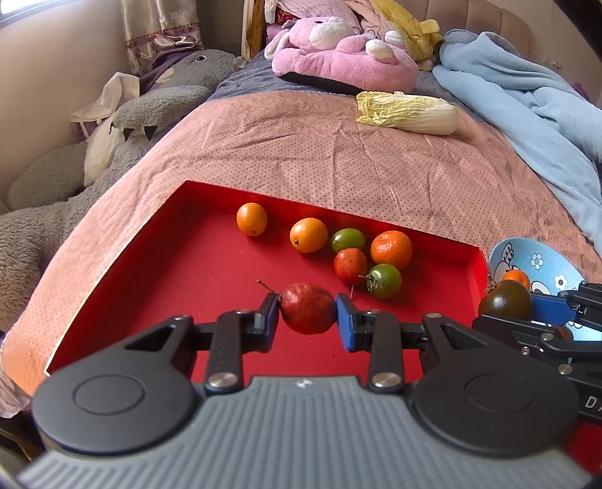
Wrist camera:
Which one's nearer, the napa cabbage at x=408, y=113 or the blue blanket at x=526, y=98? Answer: The napa cabbage
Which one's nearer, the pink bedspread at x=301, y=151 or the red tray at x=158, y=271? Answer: The red tray
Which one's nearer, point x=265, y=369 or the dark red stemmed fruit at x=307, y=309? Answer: The dark red stemmed fruit at x=307, y=309
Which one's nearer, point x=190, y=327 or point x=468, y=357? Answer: Point x=468, y=357
